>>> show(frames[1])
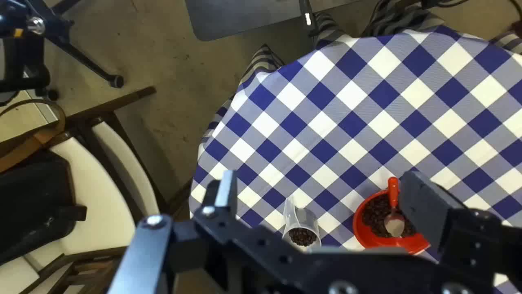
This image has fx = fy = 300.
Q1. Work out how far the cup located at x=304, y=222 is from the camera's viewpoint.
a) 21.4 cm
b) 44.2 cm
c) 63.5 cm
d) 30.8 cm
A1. c)

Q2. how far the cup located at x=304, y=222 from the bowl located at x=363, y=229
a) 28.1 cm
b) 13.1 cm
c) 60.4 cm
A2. b)

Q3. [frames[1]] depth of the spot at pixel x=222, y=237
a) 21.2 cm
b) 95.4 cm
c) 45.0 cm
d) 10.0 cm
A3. d)

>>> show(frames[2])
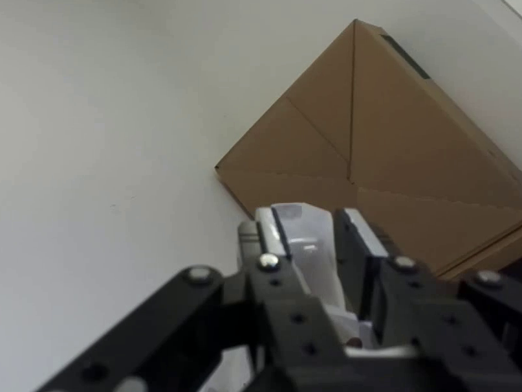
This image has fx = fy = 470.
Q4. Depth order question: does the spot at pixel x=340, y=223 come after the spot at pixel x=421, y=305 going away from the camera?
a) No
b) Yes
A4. b)

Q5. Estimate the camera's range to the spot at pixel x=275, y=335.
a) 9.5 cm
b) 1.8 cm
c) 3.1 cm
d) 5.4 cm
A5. a)

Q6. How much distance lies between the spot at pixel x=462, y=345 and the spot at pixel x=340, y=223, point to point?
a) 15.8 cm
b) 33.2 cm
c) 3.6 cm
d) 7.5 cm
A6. d)

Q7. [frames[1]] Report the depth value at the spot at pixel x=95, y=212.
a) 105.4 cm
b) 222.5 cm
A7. a)

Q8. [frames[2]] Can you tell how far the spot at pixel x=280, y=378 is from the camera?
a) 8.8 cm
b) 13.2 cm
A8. a)

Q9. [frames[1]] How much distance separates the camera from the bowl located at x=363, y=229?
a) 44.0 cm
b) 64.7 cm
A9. b)

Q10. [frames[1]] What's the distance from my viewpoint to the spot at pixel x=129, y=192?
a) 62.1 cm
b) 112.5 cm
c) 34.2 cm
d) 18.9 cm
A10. b)

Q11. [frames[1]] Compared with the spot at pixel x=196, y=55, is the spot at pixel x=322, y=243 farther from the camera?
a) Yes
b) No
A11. b)

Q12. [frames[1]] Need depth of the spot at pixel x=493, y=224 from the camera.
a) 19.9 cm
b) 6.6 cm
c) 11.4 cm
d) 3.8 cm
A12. c)

